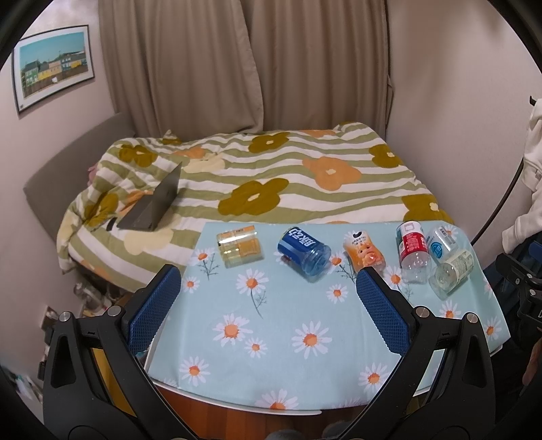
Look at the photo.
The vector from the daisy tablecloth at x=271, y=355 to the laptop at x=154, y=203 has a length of 67.2 centimeters.
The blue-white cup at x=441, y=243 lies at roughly 33.4 centimeters from the camera.
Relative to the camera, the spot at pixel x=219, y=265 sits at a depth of 41.8 centimeters.
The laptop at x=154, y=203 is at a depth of 71.1 centimeters.
